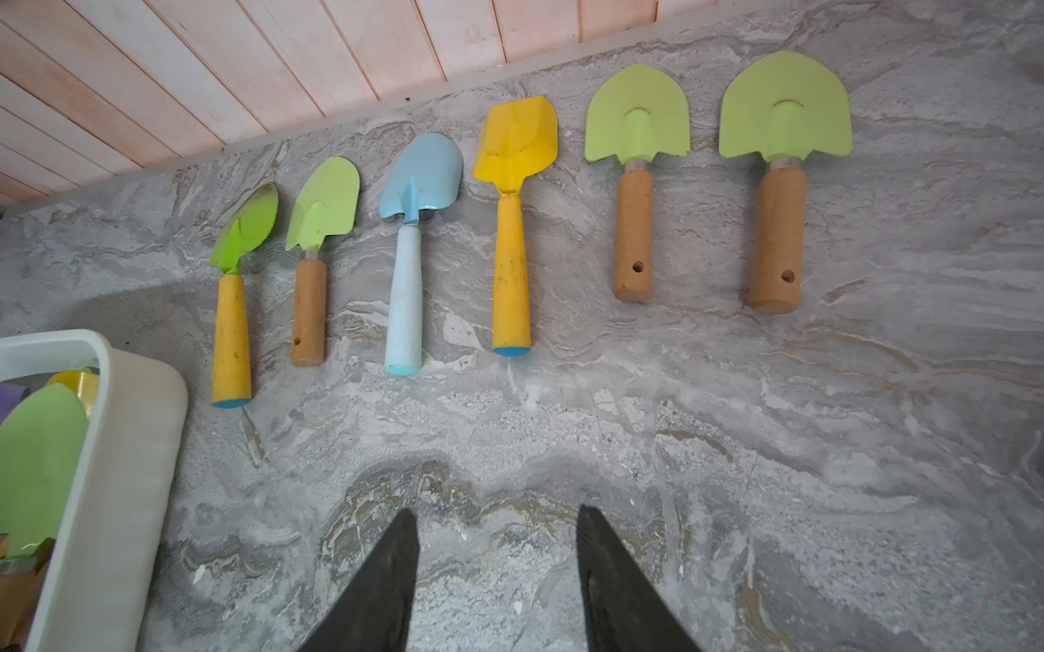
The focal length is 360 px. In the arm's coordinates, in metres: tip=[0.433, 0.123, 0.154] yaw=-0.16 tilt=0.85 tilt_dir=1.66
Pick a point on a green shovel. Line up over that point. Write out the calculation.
Green shovel: pixel (784, 102)
Spot straight below the gripper: (565, 493)
Gap right in the picture ≈ 0.158 m
Gap up in the picture ≈ 0.225 m
Picture right, in the arm's axes = (cos(yaw), sin(yaw)) = (cos(-0.16), sin(-0.16)) = (0.987, -0.159)
Picture up, in the arm's axes = (-sin(yaw), cos(yaw)) = (0.159, 0.987)
Move = gap right · picture right + gap up · picture up = 0.158 · (0.987, -0.159) + 0.225 · (0.159, 0.987) = (0.192, 0.197) m
Goal = tip + move = (0.433, 0.123) + (0.192, 0.197) = (0.625, 0.320) m
Length of the move = √(0.192² + 0.197²) = 0.275 m
Lined up to begin with (within 0.02 m)? 0.275 ≥ 0.02, so no
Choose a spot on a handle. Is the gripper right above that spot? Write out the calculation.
Handle: pixel (404, 354)
Spot straight below the gripper: (565, 493)
Gap right in the picture ≈ -0.103 m
Gap up in the picture ≈ 0.082 m
Picture right, in the arm's axes = (cos(yaw), sin(yaw)) = (cos(-0.16), sin(-0.16)) = (0.987, -0.159)
Picture up, in the arm's axes = (-sin(yaw), cos(yaw)) = (0.159, 0.987)
Move = gap right · picture right + gap up · picture up = -0.103 · (0.987, -0.159) + 0.082 · (0.159, 0.987) = (-0.089, 0.097) m
Goal = tip + move = (0.433, 0.123) + (-0.089, 0.097) = (0.344, 0.220) m
Length of the move = √((-0.089)² + 0.097²) = 0.132 m
Lined up (within 0.02 m)? 0.132 ≥ 0.02, so no
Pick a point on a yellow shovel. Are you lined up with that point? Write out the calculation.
Yellow shovel: pixel (520, 132)
Spot straight below the gripper: (565, 493)
Gap right in the picture ≈ -0.017 m
Gap up in the picture ≈ 0.233 m
Picture right, in the arm's axes = (cos(yaw), sin(yaw)) = (cos(-0.16), sin(-0.16)) = (0.987, -0.159)
Picture up, in the arm's axes = (-sin(yaw), cos(yaw)) = (0.159, 0.987)
Move = gap right · picture right + gap up · picture up = -0.017 · (0.987, -0.159) + 0.233 · (0.159, 0.987) = (0.020, 0.233) m
Goal = tip + move = (0.433, 0.123) + (0.020, 0.233) = (0.453, 0.356) m
Length of the move = √(0.020² + 0.233²) = 0.234 m
Lined up (within 0.02 m)? 0.234 ≥ 0.02, so no
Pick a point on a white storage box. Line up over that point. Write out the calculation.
White storage box: pixel (99, 574)
Spot straight below the gripper: (565, 493)
Gap right in the picture ≈ -0.295 m
Gap up in the picture ≈ -0.049 m
Picture right, in the arm's axes = (cos(yaw), sin(yaw)) = (cos(-0.16), sin(-0.16)) = (0.987, -0.159)
Picture up, in the arm's axes = (-sin(yaw), cos(yaw)) = (0.159, 0.987)
Move = gap right · picture right + gap up · picture up = -0.295 · (0.987, -0.159) + (-0.049) · (0.159, 0.987) = (-0.299, -0.001) m
Goal = tip + move = (0.433, 0.123) + (-0.299, -0.001) = (0.134, 0.122) m
Length of the move = √((-0.299)² + (-0.001)²) = 0.299 m
Lined up to begin with (within 0.02 m)? 0.299 ≥ 0.02, so no
